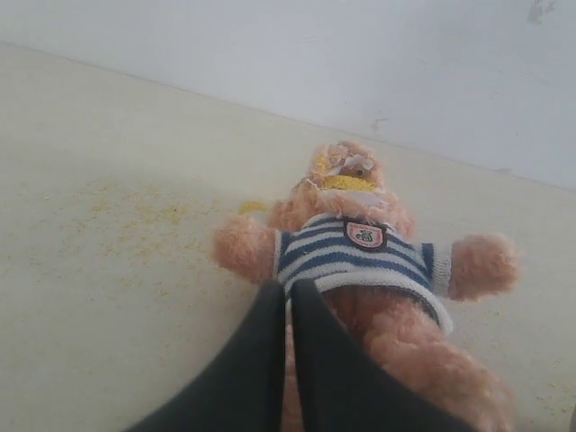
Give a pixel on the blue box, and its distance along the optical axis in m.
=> no blue box visible
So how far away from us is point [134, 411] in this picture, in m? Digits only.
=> 0.264
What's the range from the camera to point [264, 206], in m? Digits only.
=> 0.470
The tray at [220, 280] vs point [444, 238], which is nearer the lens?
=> tray not visible
